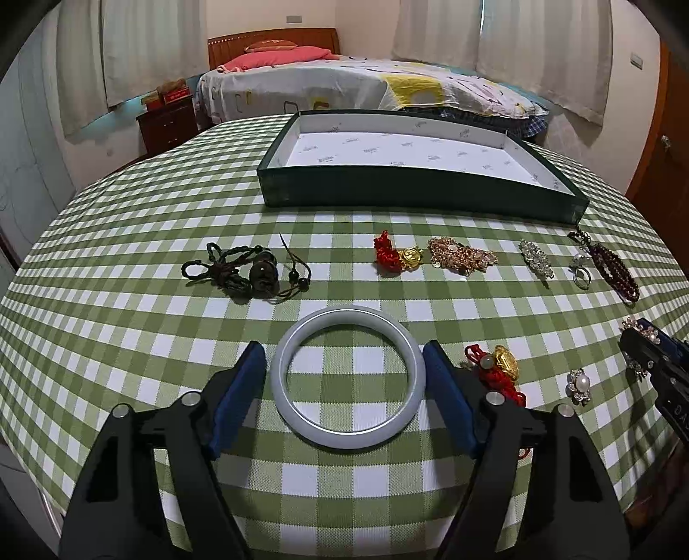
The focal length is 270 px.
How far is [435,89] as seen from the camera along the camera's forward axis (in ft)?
1.774

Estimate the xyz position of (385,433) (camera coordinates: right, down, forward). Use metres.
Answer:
(0.017, 0.062, 0.093)

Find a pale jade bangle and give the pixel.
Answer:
(348, 376)

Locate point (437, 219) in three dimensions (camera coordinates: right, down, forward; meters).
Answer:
(0.073, -0.046, 0.196)

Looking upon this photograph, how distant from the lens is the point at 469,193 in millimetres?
192

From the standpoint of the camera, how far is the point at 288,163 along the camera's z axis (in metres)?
0.263

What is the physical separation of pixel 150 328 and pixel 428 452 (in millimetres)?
163

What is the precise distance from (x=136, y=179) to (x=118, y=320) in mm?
281

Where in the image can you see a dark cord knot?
(221, 272)

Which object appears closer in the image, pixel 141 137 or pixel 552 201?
pixel 552 201

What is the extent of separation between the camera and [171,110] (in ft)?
4.393

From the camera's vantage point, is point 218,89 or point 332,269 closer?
point 332,269

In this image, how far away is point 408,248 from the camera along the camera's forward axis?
173 millimetres

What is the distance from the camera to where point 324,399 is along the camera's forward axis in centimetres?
10.8

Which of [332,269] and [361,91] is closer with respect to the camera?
[332,269]

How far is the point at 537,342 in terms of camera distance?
0.400 feet

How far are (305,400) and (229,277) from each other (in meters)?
0.082

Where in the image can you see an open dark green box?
[422,192]

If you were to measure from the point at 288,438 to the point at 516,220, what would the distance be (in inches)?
9.56

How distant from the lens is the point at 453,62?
1291 mm

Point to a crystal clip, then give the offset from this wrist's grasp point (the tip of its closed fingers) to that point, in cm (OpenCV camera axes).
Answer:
[536,259], offset (14.9, -5.0, 3.5)
